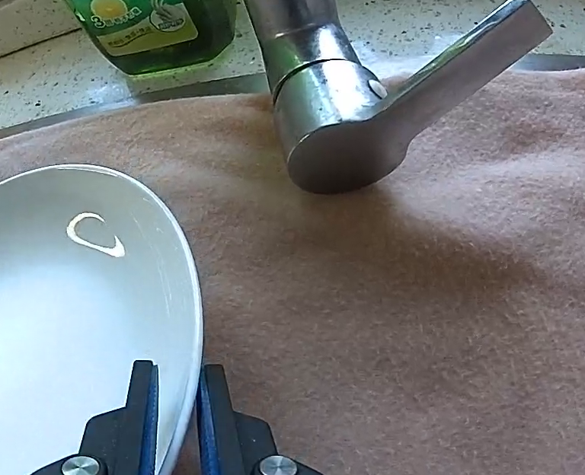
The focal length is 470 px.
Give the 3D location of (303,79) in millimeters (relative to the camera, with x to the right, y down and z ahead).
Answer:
(6, -54, 158)

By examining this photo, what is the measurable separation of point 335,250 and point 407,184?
0.04 m

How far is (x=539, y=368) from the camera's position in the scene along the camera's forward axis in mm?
138

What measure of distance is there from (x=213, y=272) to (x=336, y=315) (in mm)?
48

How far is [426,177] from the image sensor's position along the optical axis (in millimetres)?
170

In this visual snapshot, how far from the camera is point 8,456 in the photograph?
13.7 centimetres

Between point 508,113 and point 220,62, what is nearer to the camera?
point 508,113

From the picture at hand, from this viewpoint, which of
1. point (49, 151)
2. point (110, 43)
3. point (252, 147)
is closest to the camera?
point (252, 147)

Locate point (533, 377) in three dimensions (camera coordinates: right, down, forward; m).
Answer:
(0.083, 0.044, 0.138)

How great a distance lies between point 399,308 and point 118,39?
0.701 ft

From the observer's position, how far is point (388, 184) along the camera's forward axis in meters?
0.17

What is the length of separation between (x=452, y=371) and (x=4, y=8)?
14.98 inches

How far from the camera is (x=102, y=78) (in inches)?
11.33

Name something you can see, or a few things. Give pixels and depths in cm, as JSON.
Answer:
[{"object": "lever handle", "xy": [328, 80], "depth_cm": 15.3}]

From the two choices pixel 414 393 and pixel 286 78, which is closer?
pixel 414 393

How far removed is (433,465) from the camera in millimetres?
132

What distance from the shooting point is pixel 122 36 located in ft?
0.80

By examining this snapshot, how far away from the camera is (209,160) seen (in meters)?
0.20
